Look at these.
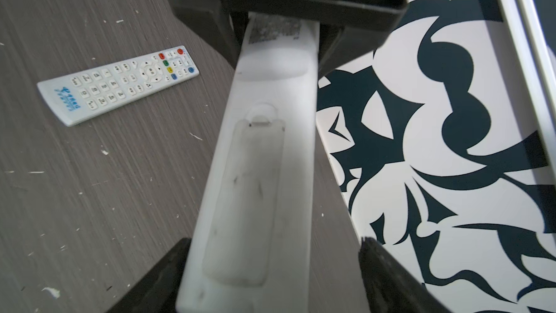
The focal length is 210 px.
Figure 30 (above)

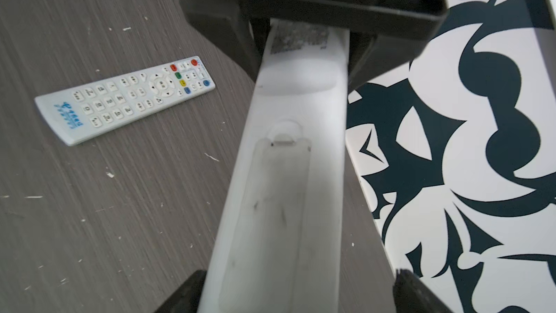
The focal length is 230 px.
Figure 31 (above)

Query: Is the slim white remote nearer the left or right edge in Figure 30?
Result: left
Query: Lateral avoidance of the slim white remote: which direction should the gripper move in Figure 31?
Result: right
